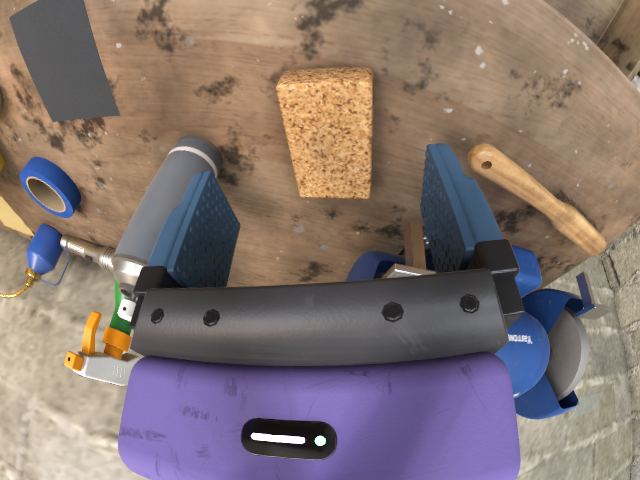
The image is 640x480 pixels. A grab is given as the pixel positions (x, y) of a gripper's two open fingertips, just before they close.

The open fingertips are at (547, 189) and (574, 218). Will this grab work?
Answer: No

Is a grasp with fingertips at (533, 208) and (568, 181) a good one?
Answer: Yes

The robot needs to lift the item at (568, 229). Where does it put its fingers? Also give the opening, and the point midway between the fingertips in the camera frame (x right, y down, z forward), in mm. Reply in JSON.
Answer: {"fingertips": [[528, 213], [576, 178]], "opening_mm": 68, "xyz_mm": [235, -44, 234]}

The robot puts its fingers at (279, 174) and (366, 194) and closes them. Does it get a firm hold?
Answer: No

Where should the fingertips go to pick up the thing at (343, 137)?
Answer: [[280, 133], [386, 132]]

